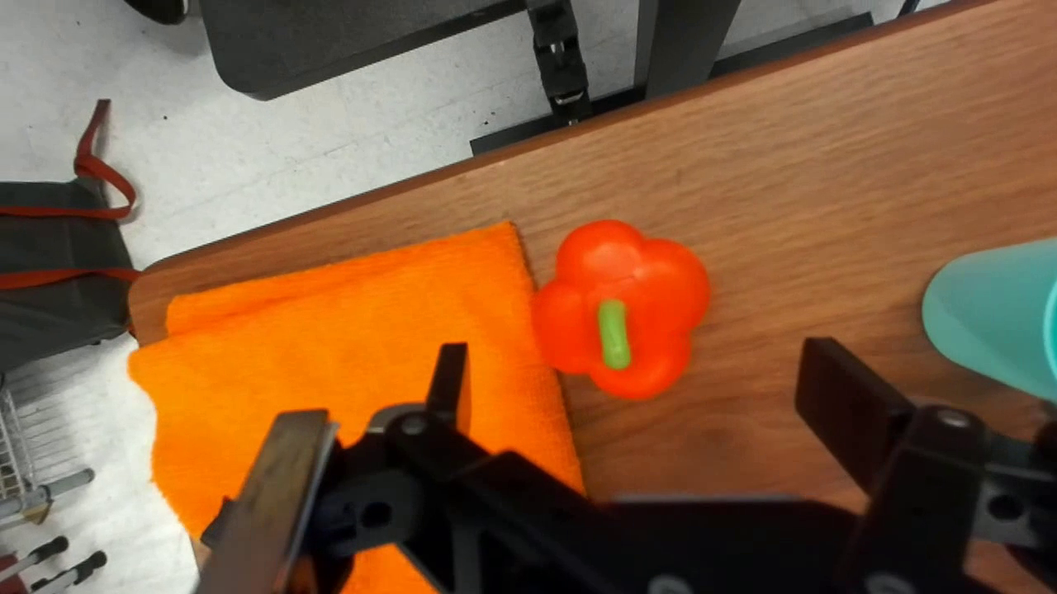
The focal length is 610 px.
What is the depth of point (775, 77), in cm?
21.2
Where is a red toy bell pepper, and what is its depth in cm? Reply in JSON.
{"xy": [622, 304], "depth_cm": 15.8}
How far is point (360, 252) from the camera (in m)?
0.237
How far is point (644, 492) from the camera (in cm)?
22.4
